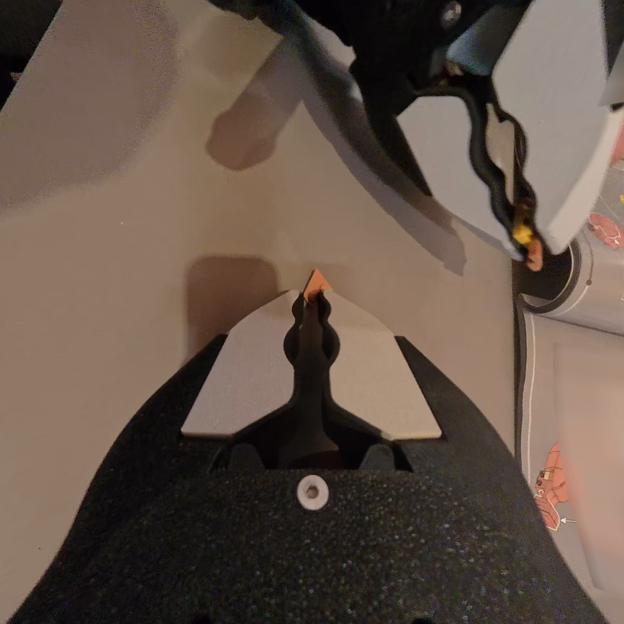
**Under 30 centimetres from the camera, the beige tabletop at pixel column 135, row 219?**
Yep

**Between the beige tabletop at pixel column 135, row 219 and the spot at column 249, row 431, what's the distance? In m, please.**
Around 0.133 metres.

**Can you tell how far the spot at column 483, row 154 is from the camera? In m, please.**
About 0.116 metres.

